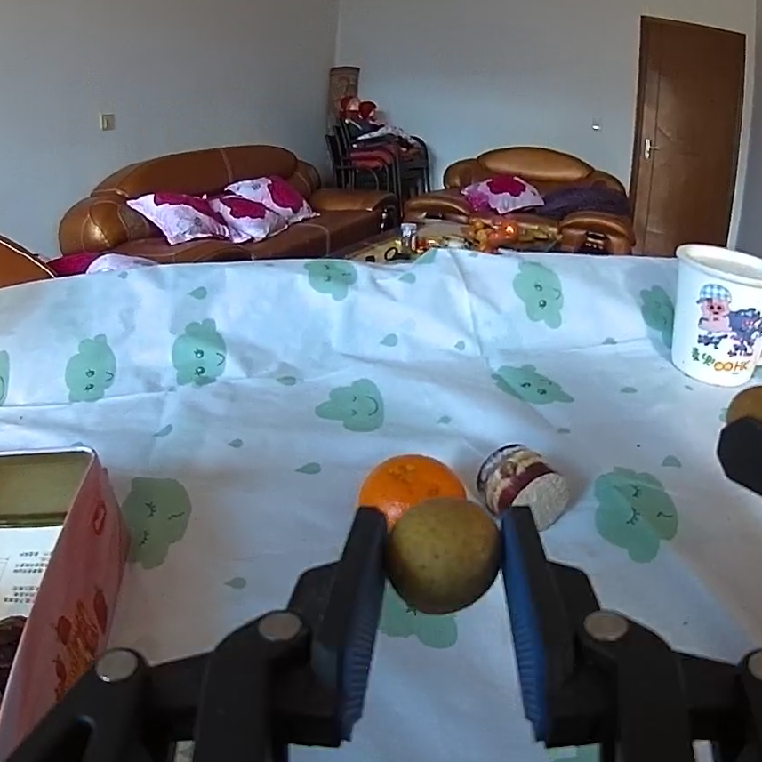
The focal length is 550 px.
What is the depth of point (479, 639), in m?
0.190
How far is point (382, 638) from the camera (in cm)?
18.8
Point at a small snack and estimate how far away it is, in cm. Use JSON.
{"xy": [515, 474], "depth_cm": 23.9}
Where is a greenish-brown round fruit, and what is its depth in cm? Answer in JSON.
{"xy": [441, 554], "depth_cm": 10.5}
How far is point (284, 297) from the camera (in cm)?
41.2
